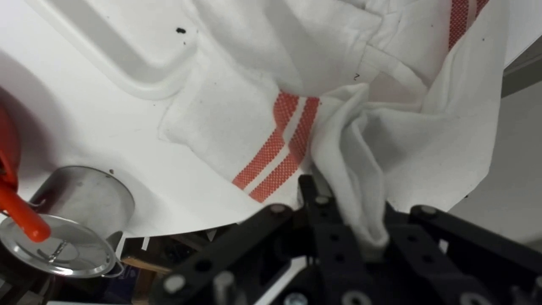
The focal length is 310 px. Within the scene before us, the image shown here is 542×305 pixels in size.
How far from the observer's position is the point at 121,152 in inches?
11.81

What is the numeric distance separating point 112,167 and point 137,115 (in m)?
0.073

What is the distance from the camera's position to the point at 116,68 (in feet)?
0.703

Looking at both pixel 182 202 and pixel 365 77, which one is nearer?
pixel 365 77

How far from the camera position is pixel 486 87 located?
16.7 centimetres

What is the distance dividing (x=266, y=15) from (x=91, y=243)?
239 mm

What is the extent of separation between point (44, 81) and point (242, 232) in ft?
0.818

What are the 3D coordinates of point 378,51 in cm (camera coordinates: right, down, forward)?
(7.4, -7.1, 21.7)

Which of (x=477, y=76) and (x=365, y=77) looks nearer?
(x=477, y=76)

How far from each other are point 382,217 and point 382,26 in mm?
147

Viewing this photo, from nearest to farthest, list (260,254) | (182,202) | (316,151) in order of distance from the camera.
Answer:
(260,254)
(316,151)
(182,202)

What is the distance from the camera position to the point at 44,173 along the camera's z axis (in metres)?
0.322

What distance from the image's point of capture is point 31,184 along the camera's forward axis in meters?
0.334

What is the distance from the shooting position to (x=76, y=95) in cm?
26.3

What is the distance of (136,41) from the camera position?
228mm

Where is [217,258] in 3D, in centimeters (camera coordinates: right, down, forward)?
(-1.6, 3.1, 9.3)

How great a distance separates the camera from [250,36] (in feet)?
0.653
